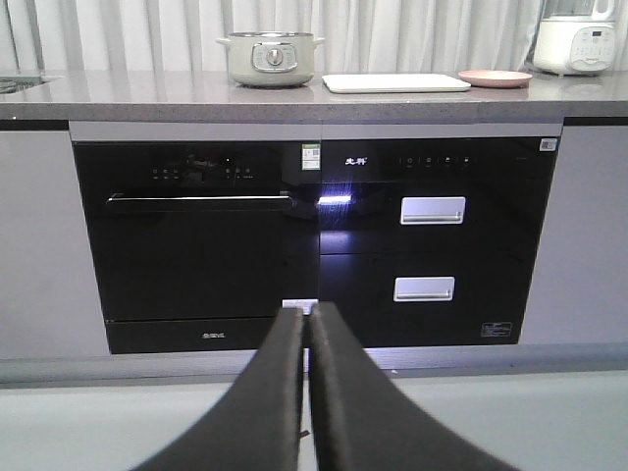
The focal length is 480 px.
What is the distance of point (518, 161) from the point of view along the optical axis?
122.4cm

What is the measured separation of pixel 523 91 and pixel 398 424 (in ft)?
4.50

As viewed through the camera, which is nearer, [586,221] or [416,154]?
[416,154]

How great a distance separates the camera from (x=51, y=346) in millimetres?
1363

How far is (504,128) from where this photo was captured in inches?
46.78

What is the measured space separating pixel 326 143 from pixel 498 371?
896 mm

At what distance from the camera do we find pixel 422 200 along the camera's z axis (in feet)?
4.12

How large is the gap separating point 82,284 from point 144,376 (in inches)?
13.67

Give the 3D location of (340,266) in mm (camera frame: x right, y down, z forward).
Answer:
(104, 143, 1319)

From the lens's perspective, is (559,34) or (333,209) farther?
(559,34)

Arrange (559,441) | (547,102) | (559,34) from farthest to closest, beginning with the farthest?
(559,34), (559,441), (547,102)

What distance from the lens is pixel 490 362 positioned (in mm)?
1478

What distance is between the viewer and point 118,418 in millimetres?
1319

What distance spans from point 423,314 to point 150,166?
846 millimetres

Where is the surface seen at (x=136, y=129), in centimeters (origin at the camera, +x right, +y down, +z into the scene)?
(-38.8, -19.9, 114.3)

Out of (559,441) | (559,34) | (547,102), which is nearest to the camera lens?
(547,102)

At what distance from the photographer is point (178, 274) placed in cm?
129.0

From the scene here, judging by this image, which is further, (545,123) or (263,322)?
(263,322)

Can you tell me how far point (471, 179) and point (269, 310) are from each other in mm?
643

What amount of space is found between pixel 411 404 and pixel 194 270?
49.48 inches

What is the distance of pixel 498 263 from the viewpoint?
1.34 meters

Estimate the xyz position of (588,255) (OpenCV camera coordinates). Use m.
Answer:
(0.778, 0.114, 1.337)

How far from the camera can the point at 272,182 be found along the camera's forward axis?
1.22 meters
